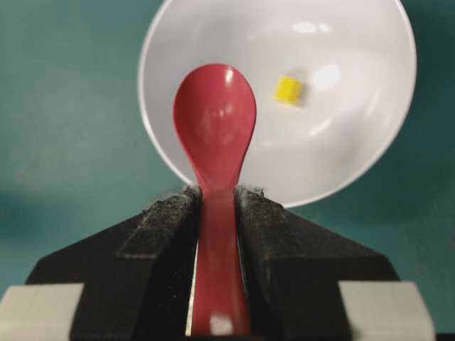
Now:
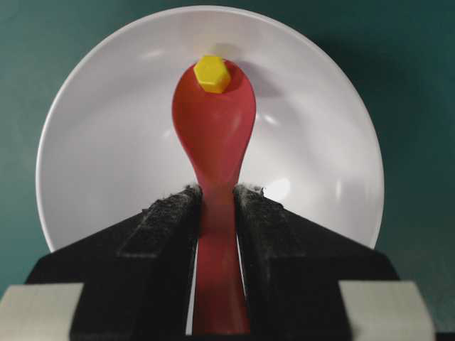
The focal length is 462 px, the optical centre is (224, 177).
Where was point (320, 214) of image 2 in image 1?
[359, 109]
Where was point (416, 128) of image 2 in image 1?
[445, 56]
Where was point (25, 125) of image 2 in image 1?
[123, 44]
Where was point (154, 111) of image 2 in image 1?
[232, 27]
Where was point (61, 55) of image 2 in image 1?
out of view
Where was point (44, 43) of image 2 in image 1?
out of view
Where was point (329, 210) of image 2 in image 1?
[368, 103]
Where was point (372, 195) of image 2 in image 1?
[404, 73]
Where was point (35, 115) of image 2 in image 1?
[132, 36]
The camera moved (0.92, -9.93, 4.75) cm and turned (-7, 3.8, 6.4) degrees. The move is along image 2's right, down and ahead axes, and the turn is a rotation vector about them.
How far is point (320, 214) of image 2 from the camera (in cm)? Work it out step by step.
In image 1: (359, 109)
Lens distortion: small
Corrected for the turn = (359, 109) rotated by (7, -3.8, -6.4) degrees = (318, 38)
Disparity in y = 38 - 214 = -176 px
Pixels from centre = 38 - 177 = -139 px
Depth = (focal length · move down - pixels from centre · move ahead) / disparity = (462 · (-9.93) - (-139) · 4.75) / (-176) = (-4587.66 - (-660.25)) / (-176) = -3927.41 / (-176) = 22.3 cm
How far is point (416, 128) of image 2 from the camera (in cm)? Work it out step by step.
In image 1: (445, 56)
Lens distortion: small
Corrected for the turn = (445, 56) rotated by (7, -3.8, -6.4) degrees = (399, -25)
Disparity in y = -25 - 128 = -153 px
Pixels from centre = -25 - 177 = -202 px
Depth = (focal length · move down - pixels from centre · move ahead) / disparity = (462 · (-9.93) - (-202) · 4.75) / (-153) = (-4587.66 - (-959.5)) / (-153) = -3628.16 / (-153) = 23.7 cm
